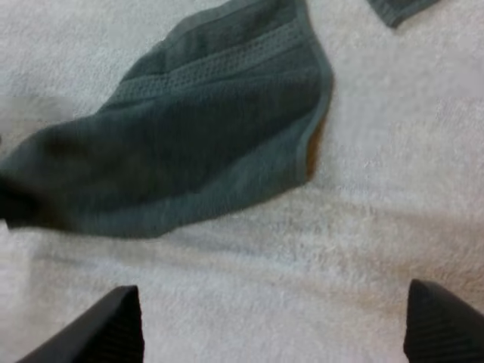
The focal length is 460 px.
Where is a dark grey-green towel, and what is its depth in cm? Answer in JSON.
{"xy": [200, 135], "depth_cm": 41.1}
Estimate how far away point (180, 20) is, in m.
0.438
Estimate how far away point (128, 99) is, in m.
0.435
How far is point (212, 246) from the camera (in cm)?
42.4
